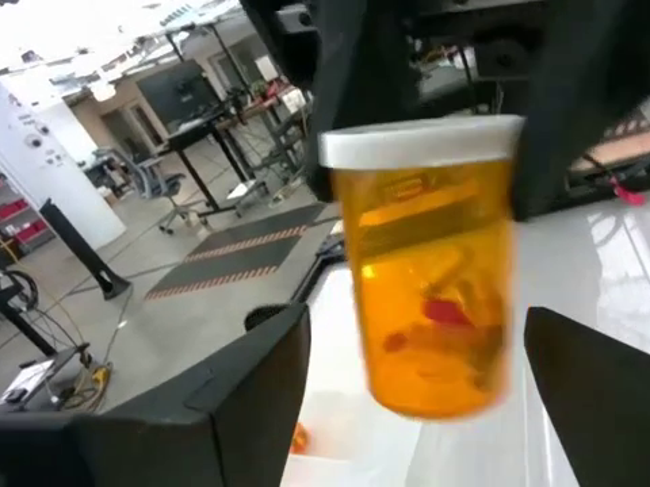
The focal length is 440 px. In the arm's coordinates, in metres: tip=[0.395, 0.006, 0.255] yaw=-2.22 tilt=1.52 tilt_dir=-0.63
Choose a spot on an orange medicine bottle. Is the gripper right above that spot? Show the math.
Orange medicine bottle: at (431, 298)
Spot straight below the gripper: (421, 324)
Offset right in the image ≈ 0.005 m
Offset up in the image ≈ -0.007 m (measured in the arm's xy plane; from this camera angle, the point appears above the landing spot)
Image right, in the arm's axes = (cos(yaw), sin(yaw)) = (cos(-2.22), sin(-2.22)) = (-0.605, -0.797)
Image up, in the arm's axes = (-sin(yaw), cos(yaw)) = (0.797, -0.605)
Move = offset right × image right + offset up × image up = 0.005 × (-0.605, -0.797) + (-0.007) × (0.797, -0.605) = (-0.009, 0.000) m
Goal = tip + move = (0.395, 0.006) + (-0.009, 0.000) = (0.386, 0.006) m
Distance to move = √((-0.009)² + 0.000²) = 0.009 m
Lined up (within 0.02 m)? 0.009 < 0.02, so yes
